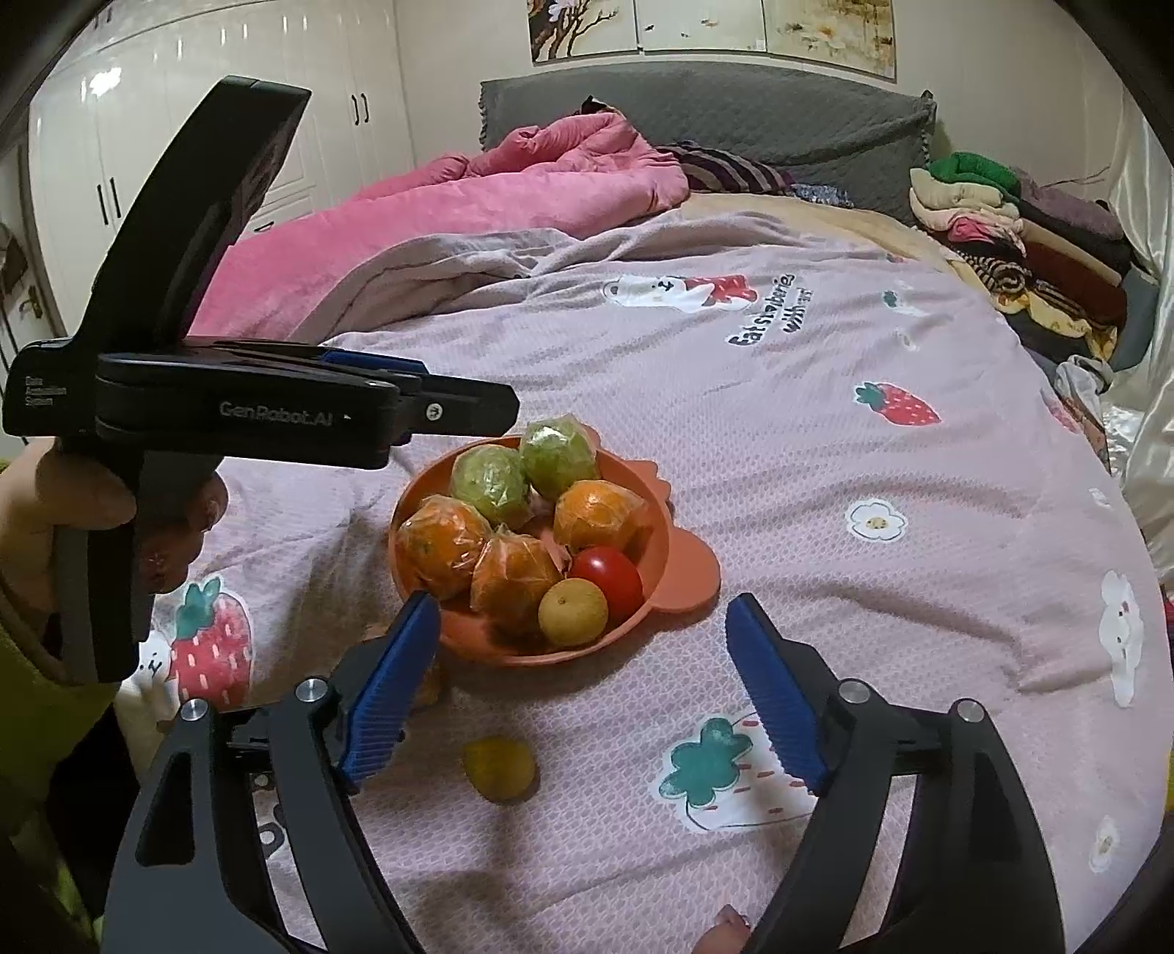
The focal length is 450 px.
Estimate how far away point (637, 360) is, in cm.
33.2
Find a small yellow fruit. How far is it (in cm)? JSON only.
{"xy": [573, 613], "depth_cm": 15.7}
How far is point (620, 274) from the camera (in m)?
0.480
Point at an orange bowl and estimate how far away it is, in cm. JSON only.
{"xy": [660, 579], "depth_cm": 18.1}
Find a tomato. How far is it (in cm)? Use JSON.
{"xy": [613, 577], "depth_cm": 17.1}
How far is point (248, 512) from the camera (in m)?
0.236
